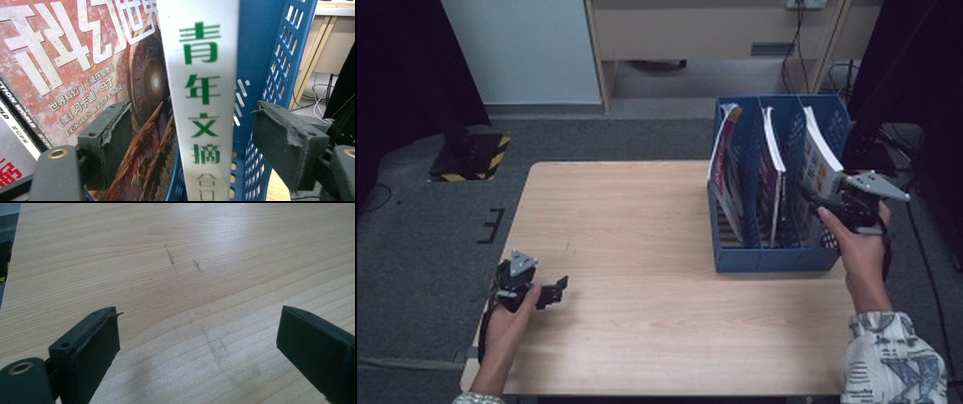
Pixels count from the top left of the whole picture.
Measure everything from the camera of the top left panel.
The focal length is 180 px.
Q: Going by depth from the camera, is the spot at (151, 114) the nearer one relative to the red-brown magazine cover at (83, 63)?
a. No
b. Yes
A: a
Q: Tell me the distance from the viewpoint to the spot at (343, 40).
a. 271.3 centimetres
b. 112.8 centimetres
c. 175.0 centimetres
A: b
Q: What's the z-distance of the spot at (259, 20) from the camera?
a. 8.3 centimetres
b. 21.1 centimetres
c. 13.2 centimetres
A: b
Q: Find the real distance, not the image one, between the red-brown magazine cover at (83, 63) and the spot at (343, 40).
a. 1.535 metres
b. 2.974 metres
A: a
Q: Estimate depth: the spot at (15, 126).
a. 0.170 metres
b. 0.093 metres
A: b
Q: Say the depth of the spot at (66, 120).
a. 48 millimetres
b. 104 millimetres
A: b
